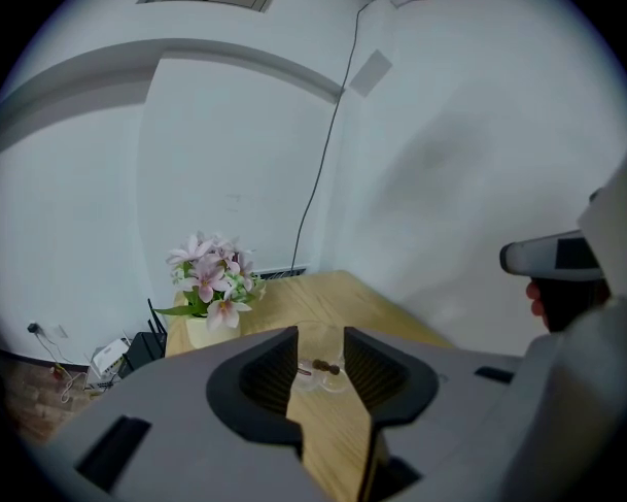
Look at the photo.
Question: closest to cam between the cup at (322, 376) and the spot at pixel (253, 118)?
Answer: cup at (322, 376)

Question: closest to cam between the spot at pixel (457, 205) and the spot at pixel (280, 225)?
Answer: spot at pixel (457, 205)

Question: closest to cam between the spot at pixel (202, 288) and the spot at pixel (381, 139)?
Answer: spot at pixel (202, 288)

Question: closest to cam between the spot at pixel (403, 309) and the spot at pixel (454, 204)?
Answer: spot at pixel (454, 204)

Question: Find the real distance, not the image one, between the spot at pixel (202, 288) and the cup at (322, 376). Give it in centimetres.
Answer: 25

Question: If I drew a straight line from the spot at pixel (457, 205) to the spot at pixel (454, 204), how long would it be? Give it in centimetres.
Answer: 1

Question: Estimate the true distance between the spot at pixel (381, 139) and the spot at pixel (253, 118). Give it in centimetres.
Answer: 44

